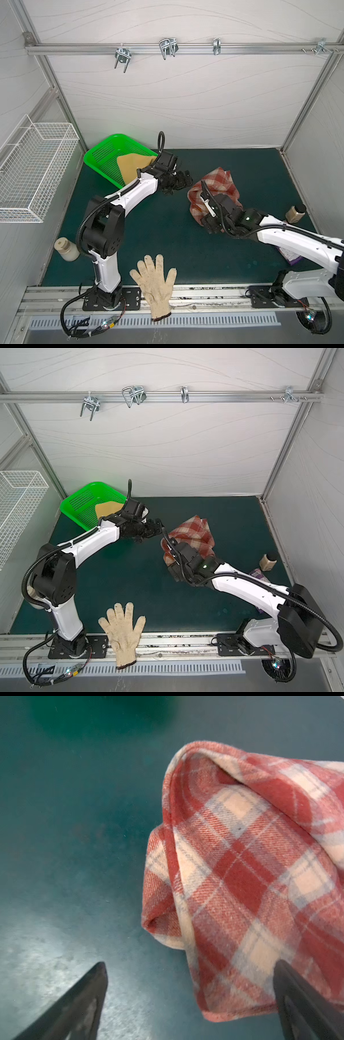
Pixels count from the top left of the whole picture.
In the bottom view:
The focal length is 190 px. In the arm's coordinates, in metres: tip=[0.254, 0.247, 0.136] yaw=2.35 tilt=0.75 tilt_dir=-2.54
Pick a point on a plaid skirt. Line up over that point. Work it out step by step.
Plaid skirt: pixel (249, 863)
Where the gripper would land: (168, 946)
Gap right in the image ≈ 0.057 m
Gap up in the image ≈ 0.065 m
Image right, in the arm's axes = (cos(yaw), sin(yaw)) = (cos(2.35), sin(2.35)) = (-0.703, 0.711)
Image up, in the arm's axes = (-sin(yaw), cos(yaw)) = (-0.711, -0.703)
Move = gap right × image right + gap up × image up = 0.057 × (-0.703, 0.711) + 0.065 × (-0.711, -0.703) = (-0.086, -0.005) m
Goal = tip + move = (0.254, 0.247) + (-0.086, -0.005) = (0.168, 0.242) m
Distance to move = √((-0.086)² + (-0.005)²) = 0.086 m
Lined up before the move (within 0.02 m)? 0.086 ≥ 0.02, so no
